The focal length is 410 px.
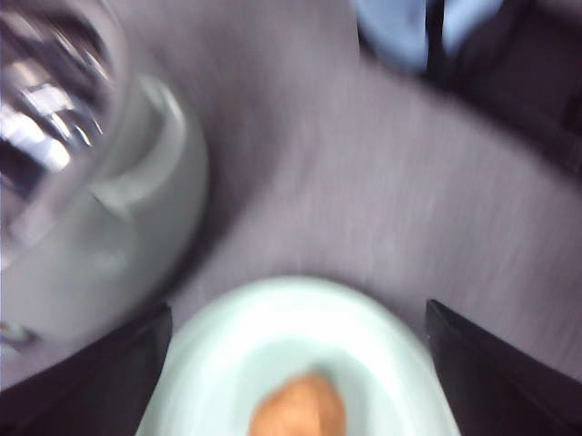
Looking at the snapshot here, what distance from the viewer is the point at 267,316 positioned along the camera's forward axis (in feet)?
0.945

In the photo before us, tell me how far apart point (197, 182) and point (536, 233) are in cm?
23.8

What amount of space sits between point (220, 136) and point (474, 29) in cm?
23.3

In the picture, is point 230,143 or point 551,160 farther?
point 230,143

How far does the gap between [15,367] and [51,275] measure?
0.161 m

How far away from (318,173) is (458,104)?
12.6 centimetres

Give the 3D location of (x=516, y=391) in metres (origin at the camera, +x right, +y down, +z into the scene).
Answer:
(0.043, 0.034, 0.081)

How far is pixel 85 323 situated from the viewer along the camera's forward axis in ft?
0.904

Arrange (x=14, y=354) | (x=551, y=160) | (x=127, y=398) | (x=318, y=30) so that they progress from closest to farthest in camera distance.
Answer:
(x=127, y=398) → (x=14, y=354) → (x=551, y=160) → (x=318, y=30)

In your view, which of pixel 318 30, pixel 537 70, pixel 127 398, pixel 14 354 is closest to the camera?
pixel 127 398

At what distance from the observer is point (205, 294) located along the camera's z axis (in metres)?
0.319

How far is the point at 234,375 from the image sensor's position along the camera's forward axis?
0.284 metres

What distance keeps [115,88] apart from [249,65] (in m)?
0.203

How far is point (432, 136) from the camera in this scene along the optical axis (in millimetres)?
332

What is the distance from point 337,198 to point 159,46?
0.276 metres

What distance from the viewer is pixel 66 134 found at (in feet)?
1.208

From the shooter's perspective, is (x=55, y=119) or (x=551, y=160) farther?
(x=55, y=119)

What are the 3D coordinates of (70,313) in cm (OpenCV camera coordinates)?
(-14.4, 6.1, 26.0)

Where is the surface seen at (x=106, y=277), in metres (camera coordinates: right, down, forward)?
(-0.120, 0.038, 0.258)

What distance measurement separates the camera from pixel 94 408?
3.30 inches

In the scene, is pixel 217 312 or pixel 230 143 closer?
pixel 217 312

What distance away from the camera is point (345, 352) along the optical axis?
274 millimetres

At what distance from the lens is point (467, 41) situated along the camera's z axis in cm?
33.3
